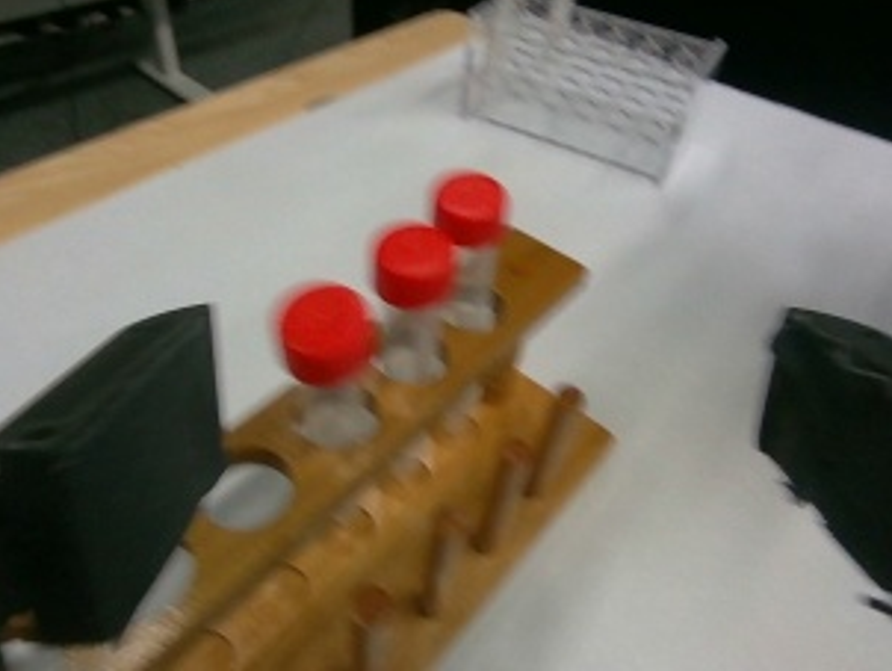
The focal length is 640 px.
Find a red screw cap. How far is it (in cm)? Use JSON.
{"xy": [323, 320], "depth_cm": 13.4}
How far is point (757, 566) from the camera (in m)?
0.242
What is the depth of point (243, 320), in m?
0.314
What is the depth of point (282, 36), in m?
2.052
